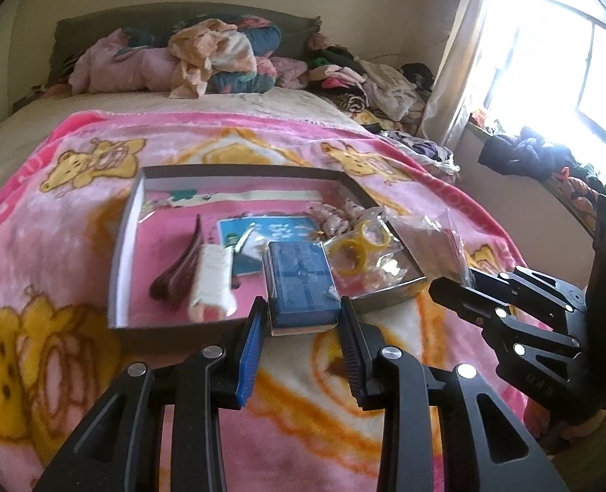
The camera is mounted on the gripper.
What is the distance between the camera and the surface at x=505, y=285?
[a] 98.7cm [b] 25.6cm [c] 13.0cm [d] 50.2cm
c
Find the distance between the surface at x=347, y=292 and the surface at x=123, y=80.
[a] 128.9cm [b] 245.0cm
a
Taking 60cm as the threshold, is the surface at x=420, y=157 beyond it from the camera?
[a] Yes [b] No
a
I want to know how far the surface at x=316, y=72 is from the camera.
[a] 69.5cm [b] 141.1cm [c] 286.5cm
b
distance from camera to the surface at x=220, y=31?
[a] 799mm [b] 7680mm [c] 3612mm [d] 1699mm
a
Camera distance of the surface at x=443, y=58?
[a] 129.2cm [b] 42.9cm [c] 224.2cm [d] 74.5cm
a
